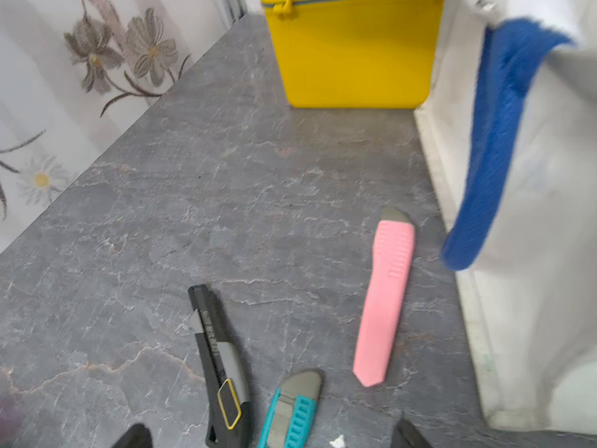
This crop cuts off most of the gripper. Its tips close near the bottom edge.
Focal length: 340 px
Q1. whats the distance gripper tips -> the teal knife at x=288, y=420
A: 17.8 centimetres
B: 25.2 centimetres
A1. A

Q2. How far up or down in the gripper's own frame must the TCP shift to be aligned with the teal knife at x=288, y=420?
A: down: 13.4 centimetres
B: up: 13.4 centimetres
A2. A

